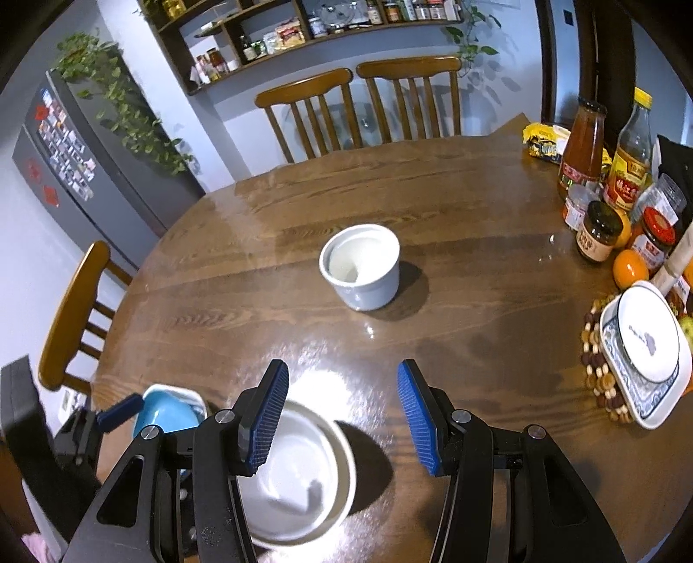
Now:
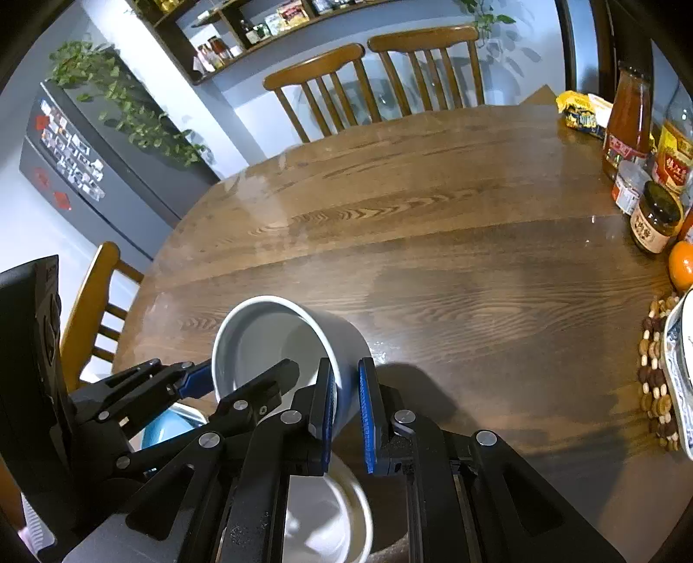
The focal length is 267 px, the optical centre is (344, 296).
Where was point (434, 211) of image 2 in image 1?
[403, 229]
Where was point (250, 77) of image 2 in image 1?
[242, 92]
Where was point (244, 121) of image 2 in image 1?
[232, 135]
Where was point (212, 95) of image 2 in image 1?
[204, 107]
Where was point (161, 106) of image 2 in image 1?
[155, 113]
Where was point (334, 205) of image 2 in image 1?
[318, 221]
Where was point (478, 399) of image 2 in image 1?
[437, 377]
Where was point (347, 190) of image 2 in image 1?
[330, 208]
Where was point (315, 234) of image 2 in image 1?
[300, 245]
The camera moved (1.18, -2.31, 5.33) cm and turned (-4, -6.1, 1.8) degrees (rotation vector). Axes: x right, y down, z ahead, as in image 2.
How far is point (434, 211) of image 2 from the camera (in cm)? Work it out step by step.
Same point in image 1: (403, 229)
Lens distortion: too large to triangulate
Depth by eye ≈ 28.7 cm
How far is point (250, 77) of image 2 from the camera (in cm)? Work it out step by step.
Same point in image 1: (242, 92)
Lens distortion: too large to triangulate
Depth by eye ≈ 91.7 cm
